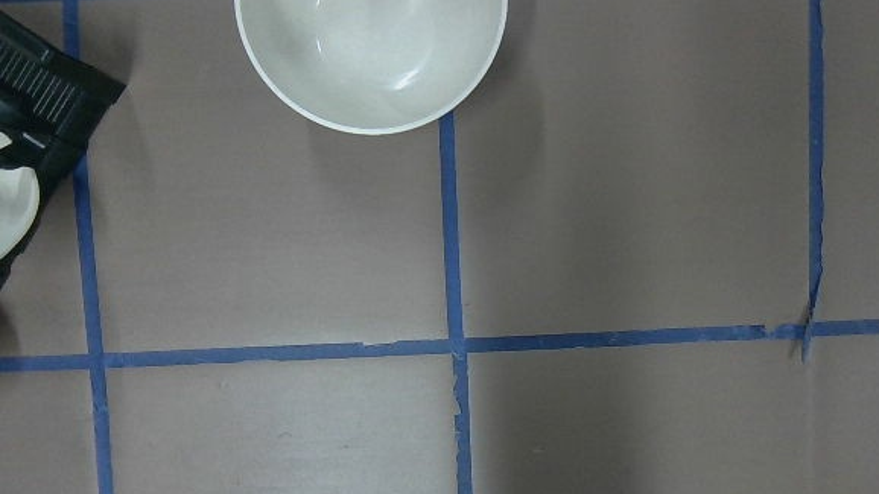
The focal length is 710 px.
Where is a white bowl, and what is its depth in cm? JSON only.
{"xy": [370, 25], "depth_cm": 44.5}
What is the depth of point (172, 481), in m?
0.472
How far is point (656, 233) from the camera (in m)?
0.466
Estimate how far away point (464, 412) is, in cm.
47.3
